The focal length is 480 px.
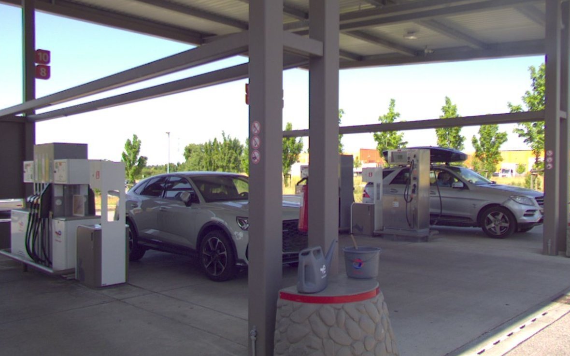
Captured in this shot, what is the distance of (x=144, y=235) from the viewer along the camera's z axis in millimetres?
8051

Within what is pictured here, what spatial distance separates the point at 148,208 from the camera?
26.3ft

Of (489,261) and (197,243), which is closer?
(197,243)

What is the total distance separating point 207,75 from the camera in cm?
529

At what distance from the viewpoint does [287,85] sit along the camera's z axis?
3.76 meters

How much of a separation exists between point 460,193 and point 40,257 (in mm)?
9098

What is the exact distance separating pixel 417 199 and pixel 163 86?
6659 mm

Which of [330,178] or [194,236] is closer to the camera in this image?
[330,178]

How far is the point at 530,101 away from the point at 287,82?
72.5ft

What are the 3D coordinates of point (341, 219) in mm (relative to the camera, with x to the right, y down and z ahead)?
(495, 351, 4208)

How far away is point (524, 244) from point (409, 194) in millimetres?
3133

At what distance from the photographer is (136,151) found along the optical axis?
39971 mm

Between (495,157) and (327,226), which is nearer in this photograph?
(327,226)

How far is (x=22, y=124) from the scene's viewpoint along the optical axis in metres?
9.79

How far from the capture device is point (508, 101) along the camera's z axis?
23.3m

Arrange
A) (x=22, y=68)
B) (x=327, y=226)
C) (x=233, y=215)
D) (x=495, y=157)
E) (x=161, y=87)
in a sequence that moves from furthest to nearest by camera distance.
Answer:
(x=495, y=157)
(x=22, y=68)
(x=233, y=215)
(x=161, y=87)
(x=327, y=226)

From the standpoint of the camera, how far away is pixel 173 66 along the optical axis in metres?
4.59

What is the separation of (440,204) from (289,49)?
9.09 m

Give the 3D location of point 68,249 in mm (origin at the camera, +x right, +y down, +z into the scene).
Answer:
(-3092, 986, 6864)

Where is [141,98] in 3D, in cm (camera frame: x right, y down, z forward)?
(-193, -104, 645)

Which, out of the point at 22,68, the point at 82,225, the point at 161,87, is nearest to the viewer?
the point at 161,87

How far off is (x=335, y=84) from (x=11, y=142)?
823cm

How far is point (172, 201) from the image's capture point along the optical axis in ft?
25.3
